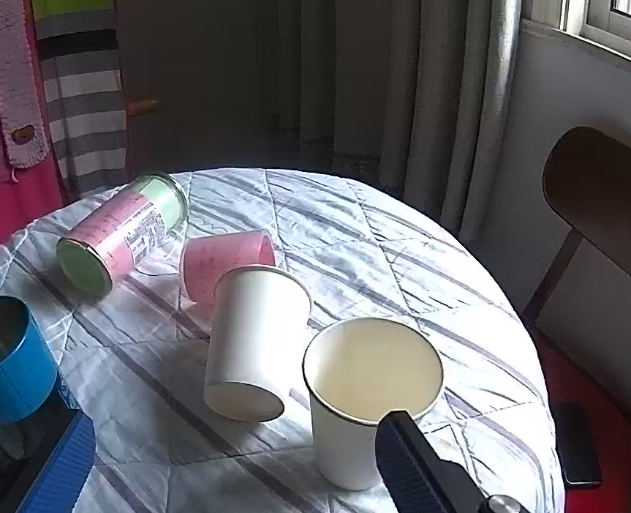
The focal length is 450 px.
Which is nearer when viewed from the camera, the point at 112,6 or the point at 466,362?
the point at 466,362

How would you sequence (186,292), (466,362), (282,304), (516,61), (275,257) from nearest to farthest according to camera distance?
1. (282,304)
2. (466,362)
3. (186,292)
4. (275,257)
5. (516,61)

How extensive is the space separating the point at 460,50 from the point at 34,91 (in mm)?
949

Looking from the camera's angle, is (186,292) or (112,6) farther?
(112,6)

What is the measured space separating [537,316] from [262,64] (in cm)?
117.9

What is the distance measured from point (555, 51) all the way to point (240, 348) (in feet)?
2.62

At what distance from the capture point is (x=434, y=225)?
498 mm

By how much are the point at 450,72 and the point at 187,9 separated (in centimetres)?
90.2

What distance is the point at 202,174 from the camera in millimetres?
565

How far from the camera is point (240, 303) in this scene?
28.8 cm

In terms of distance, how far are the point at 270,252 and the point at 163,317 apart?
4.21 inches

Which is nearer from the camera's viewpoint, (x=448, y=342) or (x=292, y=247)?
(x=448, y=342)

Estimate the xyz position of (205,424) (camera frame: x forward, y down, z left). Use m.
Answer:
(0.278, 0.111, 0.071)

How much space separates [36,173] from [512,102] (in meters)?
1.11

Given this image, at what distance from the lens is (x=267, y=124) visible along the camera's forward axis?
1.58 m

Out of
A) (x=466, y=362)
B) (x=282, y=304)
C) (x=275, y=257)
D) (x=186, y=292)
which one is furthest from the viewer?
(x=275, y=257)

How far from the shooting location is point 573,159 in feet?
2.19

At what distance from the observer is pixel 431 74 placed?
2.739ft

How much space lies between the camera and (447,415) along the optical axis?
29.3 centimetres

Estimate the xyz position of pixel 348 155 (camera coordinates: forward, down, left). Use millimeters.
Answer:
(1214, -275, -95)

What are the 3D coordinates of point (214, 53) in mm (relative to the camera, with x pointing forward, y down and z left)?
(1376, -687, 309)

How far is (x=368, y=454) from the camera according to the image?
0.21 meters

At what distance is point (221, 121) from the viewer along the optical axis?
1.50 meters
